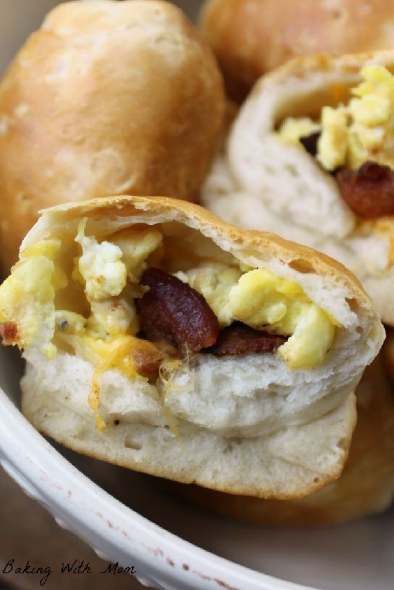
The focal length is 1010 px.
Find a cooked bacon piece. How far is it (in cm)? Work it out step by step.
Pixel: (175, 313)
Endpoints: (141, 280), (210, 346)
Size in pixels = sqrt((210 - 141)^2 + (346 - 280)^2) = 95 px
Physical size: about 1.8 cm
Depth = focal length * physical size / size in pixels = 1010 * 1.8 / 95 = 19.1 cm
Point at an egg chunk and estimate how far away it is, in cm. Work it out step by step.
Pixel: (266, 309)
Endpoints: (193, 268), (330, 345)
Size in pixels = sqrt((330 - 193)^2 + (345 - 268)^2) = 157 px
Physical size: about 2.9 cm
Depth = focal length * physical size / size in pixels = 1010 * 2.9 / 157 = 18.7 cm
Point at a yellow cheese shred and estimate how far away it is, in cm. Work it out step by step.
Pixel: (107, 365)
Endpoints: (96, 428), (127, 337)
Size in pixels = sqrt((127 - 96)^2 + (428 - 337)^2) = 96 px
Physical size: about 1.8 cm
Depth = focal length * physical size / size in pixels = 1010 * 1.8 / 96 = 18.9 cm
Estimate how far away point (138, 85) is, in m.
0.23
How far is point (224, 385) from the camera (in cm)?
19.3
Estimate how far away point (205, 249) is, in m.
0.20
